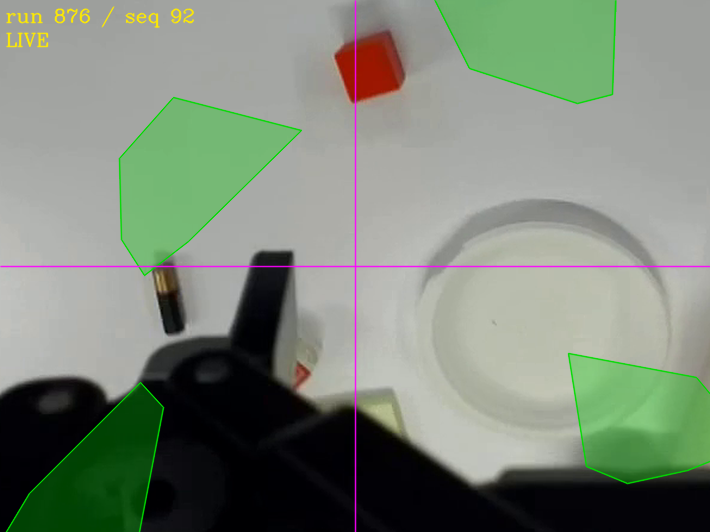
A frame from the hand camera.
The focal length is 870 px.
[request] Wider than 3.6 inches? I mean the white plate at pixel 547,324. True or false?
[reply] True.
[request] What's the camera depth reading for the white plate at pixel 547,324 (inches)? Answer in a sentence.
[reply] I'd say 21.2 inches.
